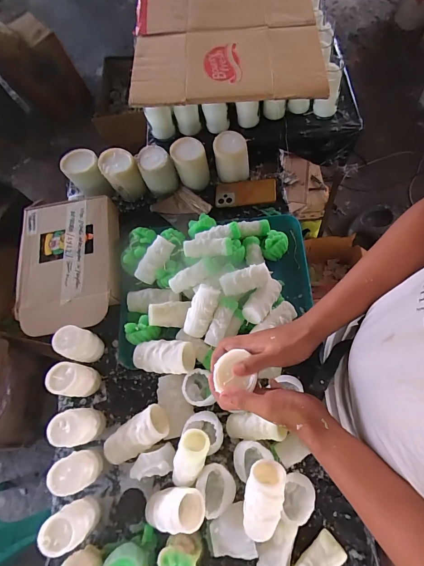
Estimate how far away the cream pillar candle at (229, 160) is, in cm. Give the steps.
Edges: (228, 130), (236, 182)
Real size: about 13.4 cm
Apparent size = sqrt((236 - 228)^2 + (182 - 130)^2) = 53 px
Focal length: about 320 px
Depth = focal length * real size / apparent size = 320 * 13.4 / 53 = 80.9 cm
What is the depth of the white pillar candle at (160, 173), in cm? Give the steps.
Edges: (147, 145), (167, 194)
Real size: about 13.6 cm
Apparent size = sqrt((167 - 147)^2 + (194 - 145)^2) = 53 px
Depth = focal length * real size / apparent size = 320 * 13.6 / 53 = 82.1 cm
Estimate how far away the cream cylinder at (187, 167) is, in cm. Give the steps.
Edges: (181, 137), (203, 189)
Real size: about 14.5 cm
Apparent size = sqrt((203 - 181)^2 + (189 - 137)^2) = 56 px
Depth = focal length * real size / apparent size = 320 * 14.5 / 56 = 82.9 cm
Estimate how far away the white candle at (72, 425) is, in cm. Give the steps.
Edges: (46, 434), (106, 419)
Real size: about 11.7 cm
Apparent size = sqrt((106 - 46)^2 + (434 - 419)^2) = 62 px
Depth = focal length * real size / apparent size = 320 * 11.7 / 62 = 60.4 cm
